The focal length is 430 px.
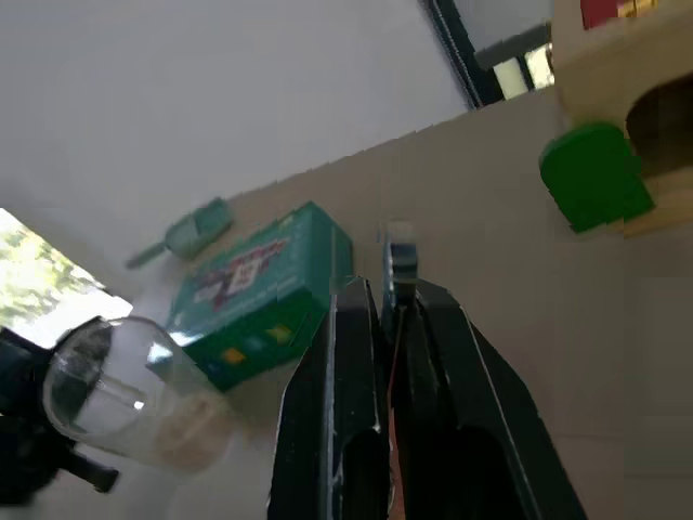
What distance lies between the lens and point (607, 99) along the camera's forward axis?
218 mm

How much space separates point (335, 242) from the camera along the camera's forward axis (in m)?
0.406

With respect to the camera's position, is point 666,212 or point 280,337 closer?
point 666,212

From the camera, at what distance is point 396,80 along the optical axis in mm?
673

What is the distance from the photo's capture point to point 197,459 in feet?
0.983

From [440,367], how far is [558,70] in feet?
0.708

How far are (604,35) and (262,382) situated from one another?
0.343 metres

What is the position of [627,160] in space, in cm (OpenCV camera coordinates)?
(15.4, -5.4, 22.8)

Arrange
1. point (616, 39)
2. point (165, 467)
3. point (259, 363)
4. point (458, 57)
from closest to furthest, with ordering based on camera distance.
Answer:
point (616, 39), point (165, 467), point (259, 363), point (458, 57)

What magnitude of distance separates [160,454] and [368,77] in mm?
605

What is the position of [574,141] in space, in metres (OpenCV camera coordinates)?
(0.124, -0.064, 0.226)

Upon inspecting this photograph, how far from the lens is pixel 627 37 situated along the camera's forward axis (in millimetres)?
201

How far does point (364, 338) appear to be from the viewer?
0.228ft

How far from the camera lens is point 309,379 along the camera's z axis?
0.214 feet

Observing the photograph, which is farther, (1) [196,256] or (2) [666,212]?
(1) [196,256]

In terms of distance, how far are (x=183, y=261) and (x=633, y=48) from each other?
63.8 cm

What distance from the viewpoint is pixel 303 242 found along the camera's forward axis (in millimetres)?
367

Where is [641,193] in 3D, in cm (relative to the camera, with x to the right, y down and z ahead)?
(16.9, -3.8, 23.8)

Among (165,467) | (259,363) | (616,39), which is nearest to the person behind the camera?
(616,39)

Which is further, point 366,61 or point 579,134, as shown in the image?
point 366,61

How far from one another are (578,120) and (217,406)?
0.974ft

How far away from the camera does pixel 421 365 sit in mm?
68

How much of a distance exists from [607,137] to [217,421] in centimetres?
30.5
